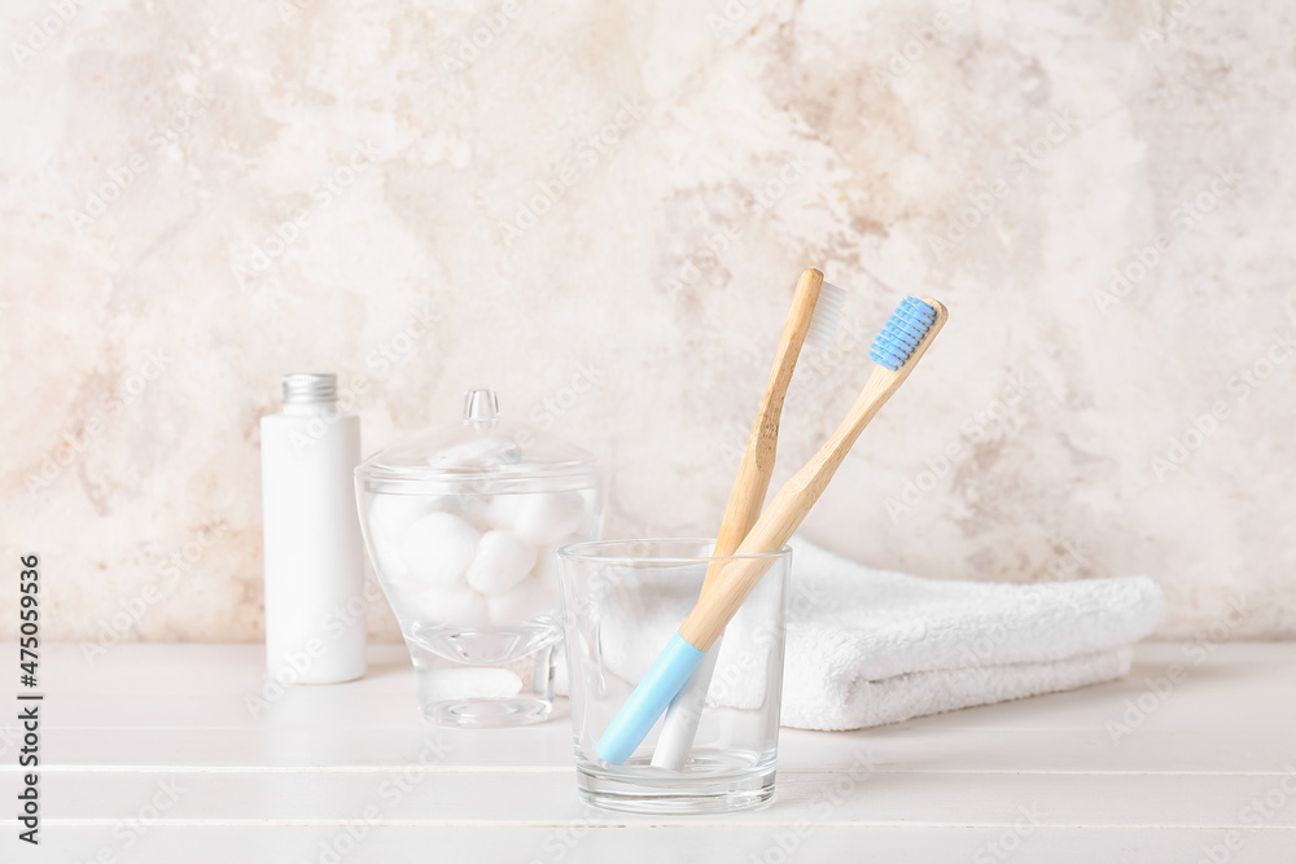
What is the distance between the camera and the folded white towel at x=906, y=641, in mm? That's 725 millimeters.
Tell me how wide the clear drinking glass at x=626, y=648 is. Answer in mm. Approximately 73 millimeters.
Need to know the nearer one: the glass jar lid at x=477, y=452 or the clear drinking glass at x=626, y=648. Going with the clear drinking glass.
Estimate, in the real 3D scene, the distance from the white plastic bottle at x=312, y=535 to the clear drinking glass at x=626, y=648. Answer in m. Straight line: 0.235 meters.
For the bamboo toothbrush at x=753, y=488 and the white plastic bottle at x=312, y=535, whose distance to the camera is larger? I think the white plastic bottle.
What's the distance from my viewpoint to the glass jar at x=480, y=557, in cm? I'd estimate 72.4 centimeters.
